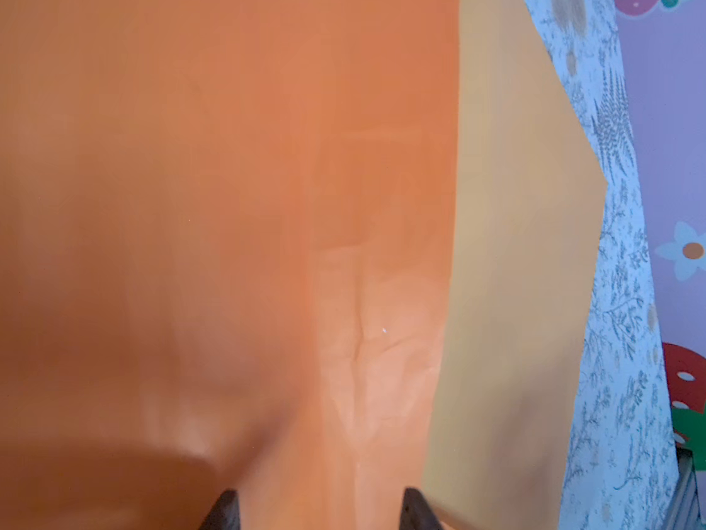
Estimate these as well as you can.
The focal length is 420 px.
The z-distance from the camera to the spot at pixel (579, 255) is 33.8 cm.
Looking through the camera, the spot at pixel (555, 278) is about 30.4 cm away.
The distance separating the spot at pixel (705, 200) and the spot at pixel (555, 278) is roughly 31.2 cm.
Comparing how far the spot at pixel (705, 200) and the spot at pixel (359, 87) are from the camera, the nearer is the spot at pixel (359, 87).
